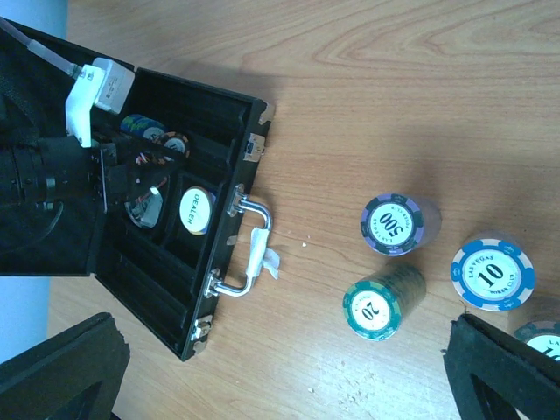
In the approach direction, what's the distance between the fingertips and the black case at x=160, y=269? [centimetres]

28.1 cm.

fingertips to the token at x=399, y=223, forward component along the approach axis only? [centimetres]

11.9 cm.

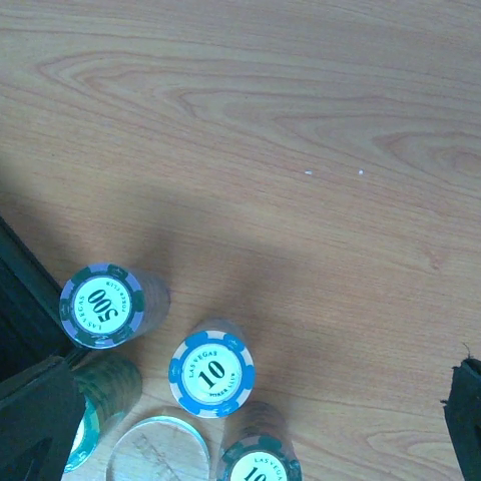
In the approach direction, what's the distance between the fingertips and the token at x=210, y=376? [centimetres]

6.6 cm.

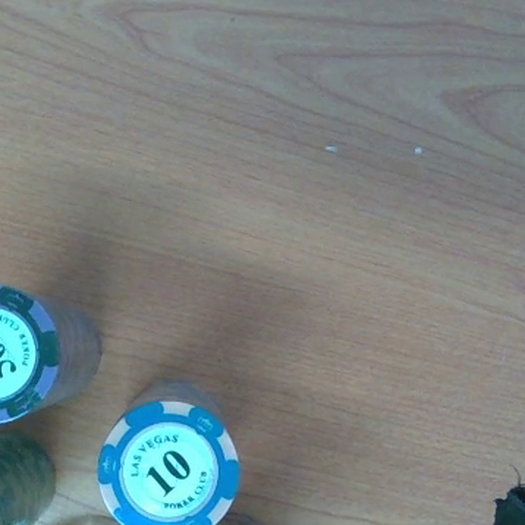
In the approach direction, what's the distance between the fingertips and the token at x=167, y=464? [centimetres]

5.6 cm.

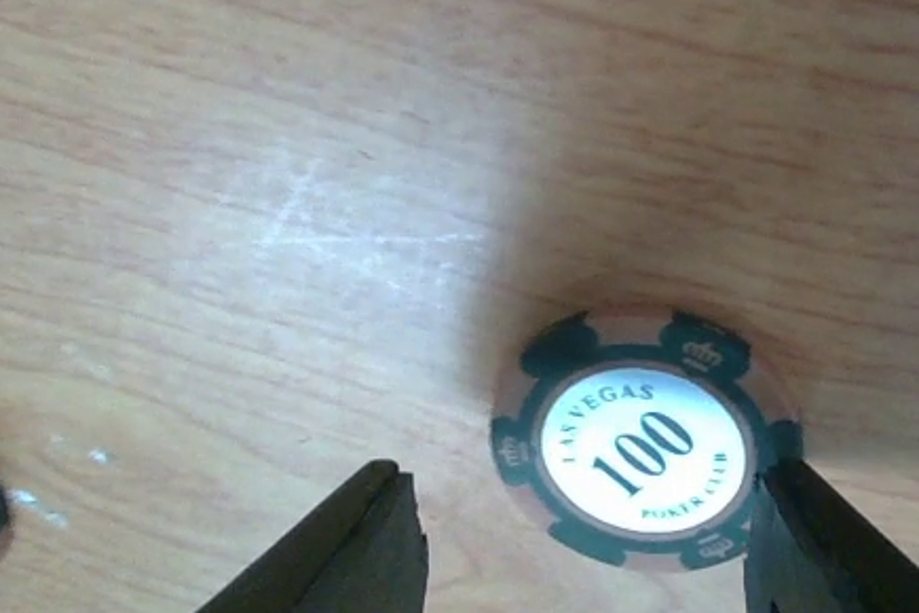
In the approach direction, what's the distance between the fingertips and the dealer disc at x=641, y=419? [centimetres]

0.8 cm.

